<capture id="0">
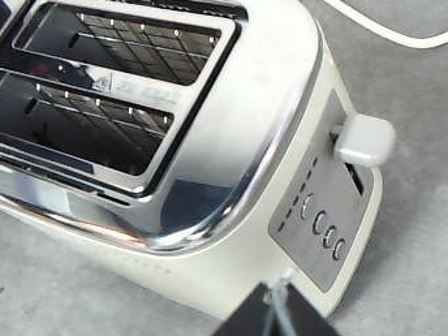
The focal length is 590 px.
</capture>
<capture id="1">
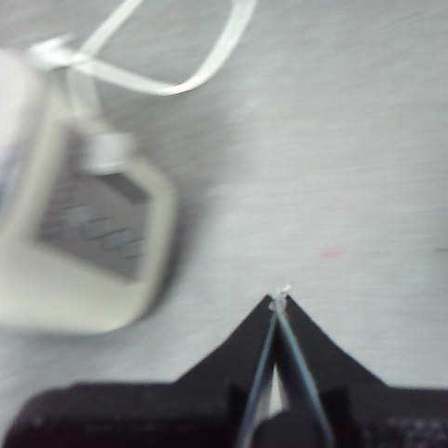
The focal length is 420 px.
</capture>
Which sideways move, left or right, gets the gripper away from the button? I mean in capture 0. Left.
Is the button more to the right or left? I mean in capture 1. Left.
